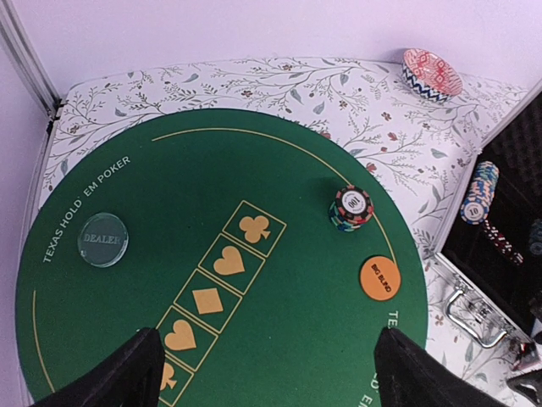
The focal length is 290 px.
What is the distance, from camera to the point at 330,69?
44.1cm

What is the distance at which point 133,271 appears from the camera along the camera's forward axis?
27.0 centimetres

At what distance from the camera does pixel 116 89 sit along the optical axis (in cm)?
38.2

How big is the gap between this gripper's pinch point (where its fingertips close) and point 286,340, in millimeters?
183

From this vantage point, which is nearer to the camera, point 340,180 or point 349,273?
point 349,273

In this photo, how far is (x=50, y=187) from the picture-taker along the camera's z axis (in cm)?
30.2

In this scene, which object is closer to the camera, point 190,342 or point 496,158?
point 190,342

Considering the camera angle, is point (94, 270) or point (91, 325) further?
point (94, 270)

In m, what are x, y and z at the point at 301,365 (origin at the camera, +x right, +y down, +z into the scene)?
(0.032, 0.159, 0.246)

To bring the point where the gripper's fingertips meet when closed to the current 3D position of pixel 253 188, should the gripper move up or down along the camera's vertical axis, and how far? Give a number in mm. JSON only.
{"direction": "up", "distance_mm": 64}

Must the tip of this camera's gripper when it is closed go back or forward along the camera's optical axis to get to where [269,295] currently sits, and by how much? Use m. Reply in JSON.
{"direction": "forward", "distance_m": 0.181}

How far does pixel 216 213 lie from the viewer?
30.8 cm

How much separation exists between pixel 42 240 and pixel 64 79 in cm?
27.8

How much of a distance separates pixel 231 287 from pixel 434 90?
1.307 ft

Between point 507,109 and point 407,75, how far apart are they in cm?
33.1

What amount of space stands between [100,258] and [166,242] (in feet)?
0.249

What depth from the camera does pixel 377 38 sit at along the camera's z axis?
42.4 centimetres

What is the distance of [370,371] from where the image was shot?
246 millimetres

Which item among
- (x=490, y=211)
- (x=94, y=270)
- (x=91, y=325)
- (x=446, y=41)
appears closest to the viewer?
(x=91, y=325)

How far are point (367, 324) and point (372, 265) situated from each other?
0.063 meters

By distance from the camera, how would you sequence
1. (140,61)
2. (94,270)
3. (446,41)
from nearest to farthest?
(94,270)
(140,61)
(446,41)

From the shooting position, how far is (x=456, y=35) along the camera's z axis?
16.21 inches

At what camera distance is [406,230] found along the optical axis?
0.320m

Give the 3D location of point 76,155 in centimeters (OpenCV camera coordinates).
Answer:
(-25.7, -5.9, 32.6)

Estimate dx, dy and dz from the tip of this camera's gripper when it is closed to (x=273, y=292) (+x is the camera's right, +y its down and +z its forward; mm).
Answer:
(5, 40, 182)

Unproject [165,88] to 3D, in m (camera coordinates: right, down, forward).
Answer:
(-0.153, -0.165, 0.388)

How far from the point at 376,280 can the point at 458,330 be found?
133 millimetres
